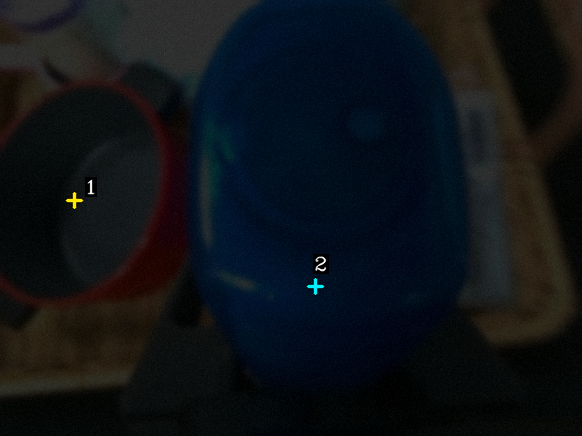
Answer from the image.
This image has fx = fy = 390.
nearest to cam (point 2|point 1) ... Point 2.
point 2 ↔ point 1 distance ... 32.0cm.
